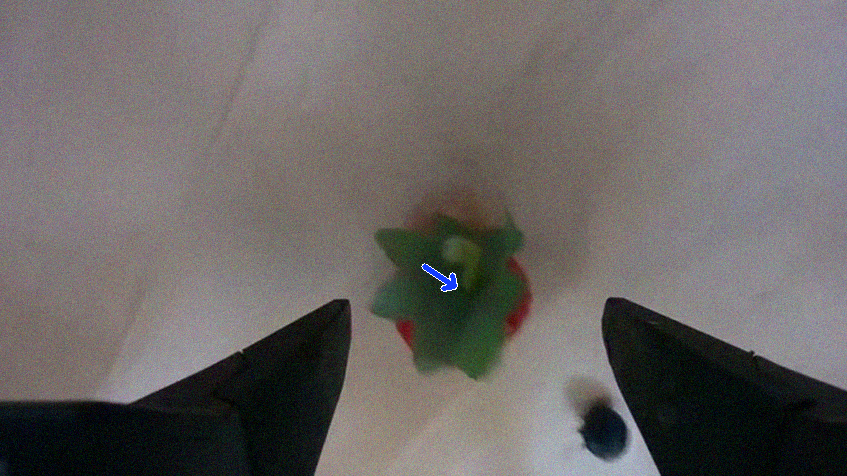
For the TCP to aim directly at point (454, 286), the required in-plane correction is 0.1in left and 0.4in up.
